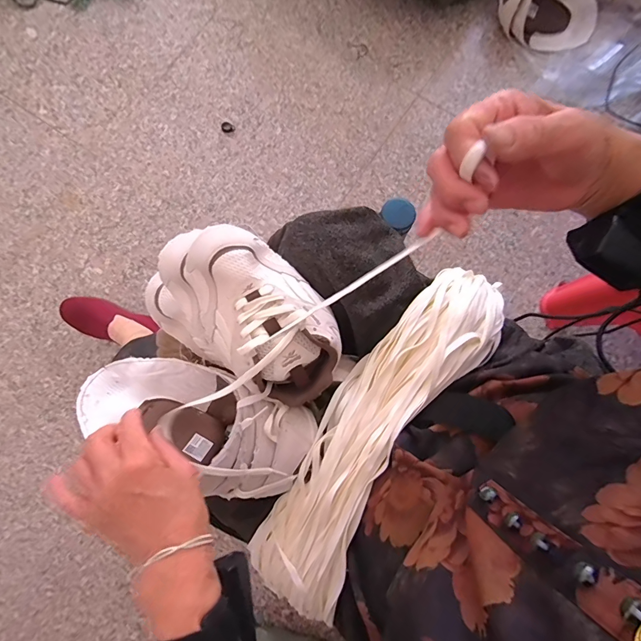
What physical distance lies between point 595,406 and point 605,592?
0.376ft

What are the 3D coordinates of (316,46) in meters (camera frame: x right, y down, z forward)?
(-0.012, -0.732, 1.021)

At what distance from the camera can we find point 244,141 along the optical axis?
0.967 metres

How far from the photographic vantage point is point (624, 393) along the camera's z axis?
24.7 cm

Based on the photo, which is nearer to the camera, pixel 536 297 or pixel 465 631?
pixel 465 631

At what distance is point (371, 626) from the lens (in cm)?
33.8

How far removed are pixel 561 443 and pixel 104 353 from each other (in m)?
0.900

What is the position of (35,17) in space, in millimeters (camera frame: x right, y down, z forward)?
(-767, -815, 1029)

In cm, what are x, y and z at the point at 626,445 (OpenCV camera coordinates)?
(17.4, 7.1, 21.7)

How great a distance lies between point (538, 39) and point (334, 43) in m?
0.530

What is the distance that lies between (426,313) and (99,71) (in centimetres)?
111.5

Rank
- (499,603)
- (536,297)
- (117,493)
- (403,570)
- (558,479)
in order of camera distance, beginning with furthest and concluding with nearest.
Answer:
1. (536,297)
2. (117,493)
3. (403,570)
4. (558,479)
5. (499,603)

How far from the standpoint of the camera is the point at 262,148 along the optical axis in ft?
3.173

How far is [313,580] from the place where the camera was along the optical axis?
411 mm

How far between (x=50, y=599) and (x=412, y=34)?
5.165ft

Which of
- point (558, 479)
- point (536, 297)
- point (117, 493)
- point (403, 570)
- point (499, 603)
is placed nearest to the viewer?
point (499, 603)

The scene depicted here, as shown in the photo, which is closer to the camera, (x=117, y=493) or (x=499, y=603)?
(x=499, y=603)

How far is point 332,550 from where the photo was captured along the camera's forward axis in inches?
16.14

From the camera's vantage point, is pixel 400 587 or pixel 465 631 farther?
pixel 400 587

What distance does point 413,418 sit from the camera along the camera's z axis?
398 mm

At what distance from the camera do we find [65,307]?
2.618 feet

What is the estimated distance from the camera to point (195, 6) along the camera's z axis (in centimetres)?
103.9

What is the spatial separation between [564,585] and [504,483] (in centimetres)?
7.3
